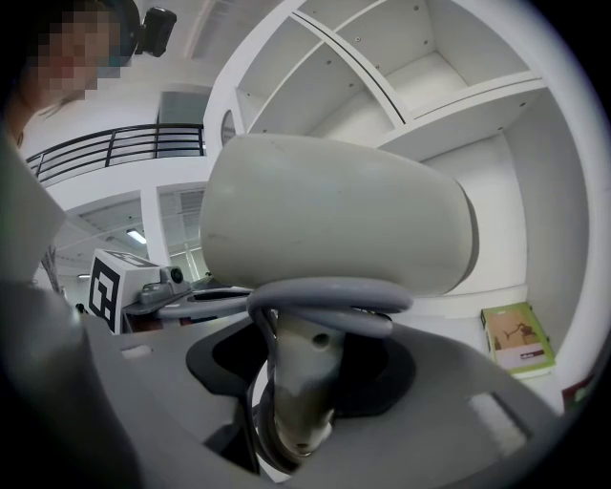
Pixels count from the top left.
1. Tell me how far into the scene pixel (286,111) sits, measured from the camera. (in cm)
38.9 centimetres.
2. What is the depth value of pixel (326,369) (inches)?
2.4 inches.
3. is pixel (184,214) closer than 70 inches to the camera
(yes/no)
No.
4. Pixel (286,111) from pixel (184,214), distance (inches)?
124.5 inches.
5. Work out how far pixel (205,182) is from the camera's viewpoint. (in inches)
68.1 inches.
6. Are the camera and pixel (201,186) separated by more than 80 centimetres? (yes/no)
Yes.
